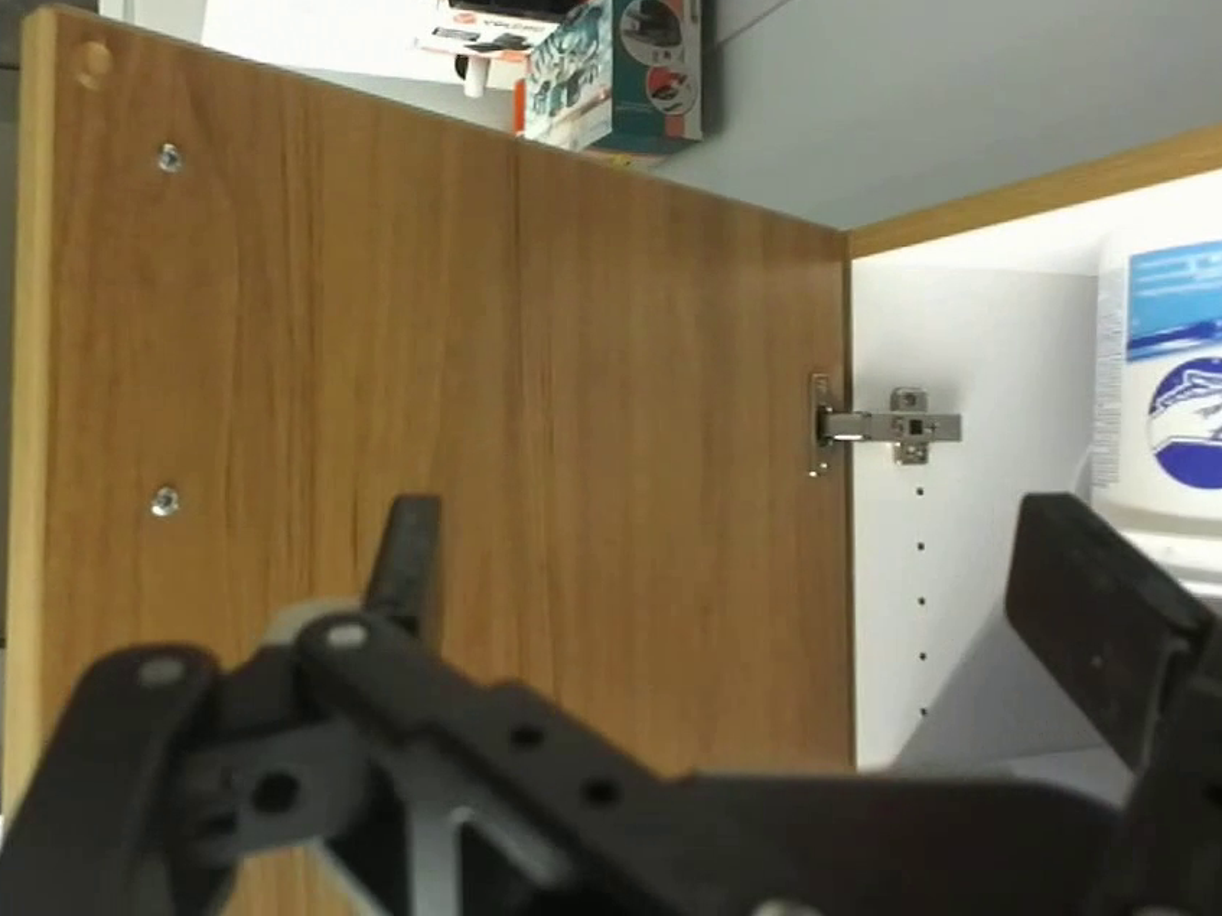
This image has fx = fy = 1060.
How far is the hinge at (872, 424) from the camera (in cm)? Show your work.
Physical size ≈ 7.6 cm
Edge pixels: (812, 424), (961, 424)
Size in pixels = 961 - 812 = 149 px
Depth = focal length · physical size / size in pixels = 1060 · 7.6 / 149 = 54.1 cm
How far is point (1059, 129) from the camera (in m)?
0.904
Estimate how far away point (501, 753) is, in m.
0.090
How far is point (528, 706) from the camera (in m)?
0.096
